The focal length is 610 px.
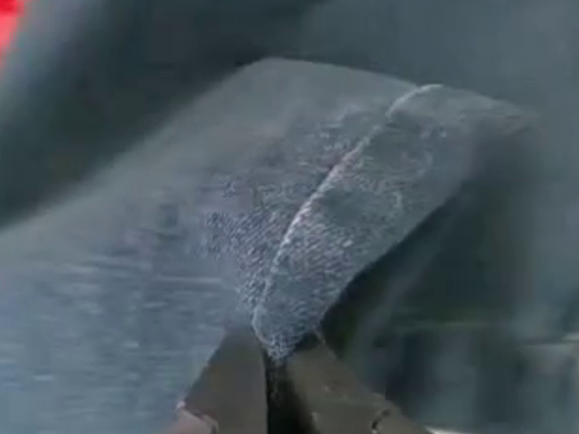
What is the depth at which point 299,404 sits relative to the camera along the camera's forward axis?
78 millimetres

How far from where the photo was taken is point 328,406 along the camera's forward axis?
0.242ft

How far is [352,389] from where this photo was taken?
79 millimetres

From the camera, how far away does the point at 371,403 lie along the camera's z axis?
7.5 centimetres

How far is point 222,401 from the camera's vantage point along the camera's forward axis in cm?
7.3

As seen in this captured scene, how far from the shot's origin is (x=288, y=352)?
0.300 ft

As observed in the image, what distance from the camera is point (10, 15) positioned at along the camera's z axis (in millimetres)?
258

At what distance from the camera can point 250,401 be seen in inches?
2.90
